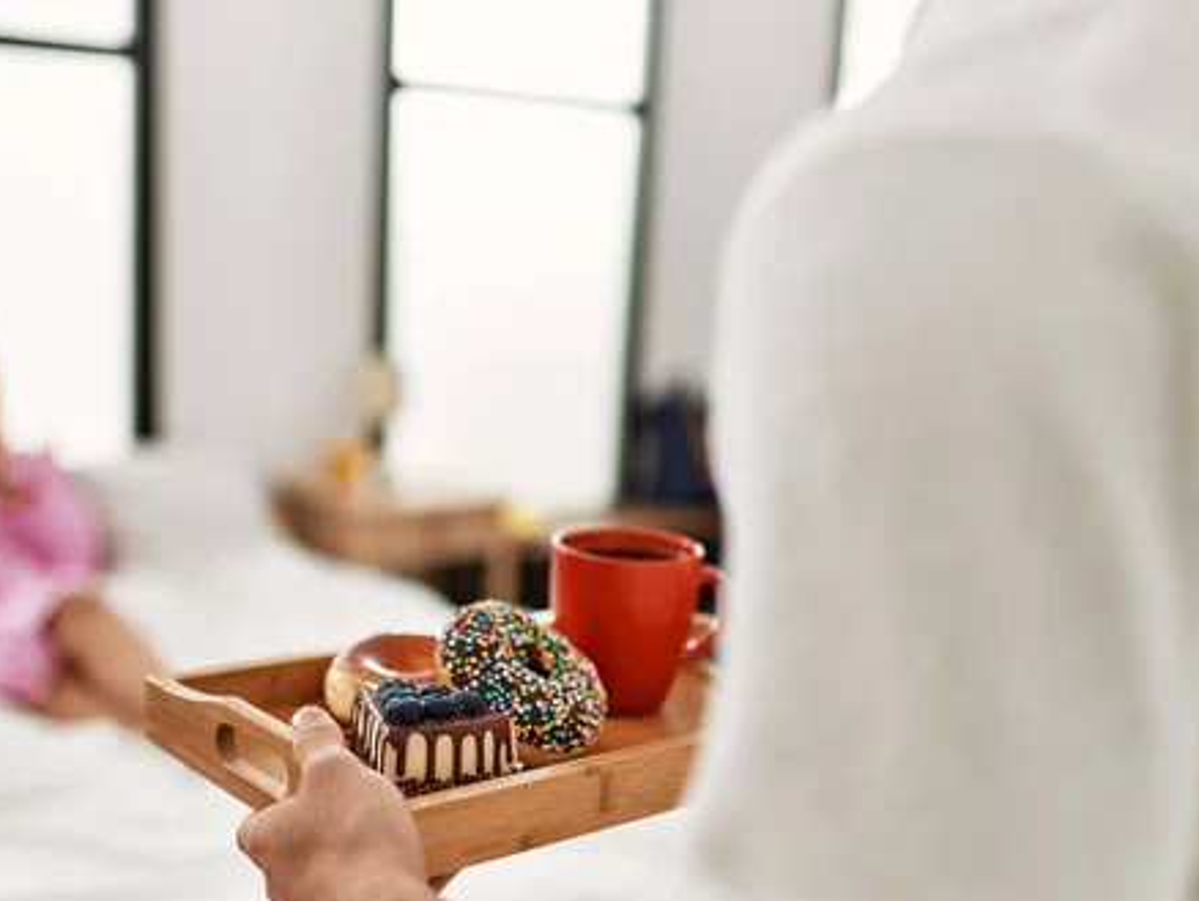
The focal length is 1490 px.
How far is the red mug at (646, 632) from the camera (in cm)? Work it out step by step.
Edges: (635, 526), (635, 716)
Physical span ≈ 12.1 cm
Apparent span = 716 − 526 = 190 px
Depth = focal length × physical span / apparent span = 1490 × 12.1 / 190 = 94.9 cm
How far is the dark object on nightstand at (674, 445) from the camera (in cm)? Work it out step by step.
Edges: (671, 385), (671, 504)
Physical span ≈ 36.0 cm
Apparent span = 504 − 385 = 119 px
Depth = focal length × physical span / apparent span = 1490 × 36.0 / 119 = 450.8 cm
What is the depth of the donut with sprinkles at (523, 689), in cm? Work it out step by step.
Edges: (452, 617), (598, 737)
Physical span ≈ 11.4 cm
Apparent span = √((598 − 452)² + (737 − 617)²) = 189 px
Depth = focal length × physical span / apparent span = 1490 × 11.4 / 189 = 89.9 cm
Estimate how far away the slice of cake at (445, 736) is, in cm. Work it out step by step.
Edges: (351, 736), (516, 736)
Physical span ≈ 9.0 cm
Apparent span = 516 − 351 = 165 px
Depth = focal length × physical span / apparent span = 1490 × 9.0 / 165 = 81.3 cm
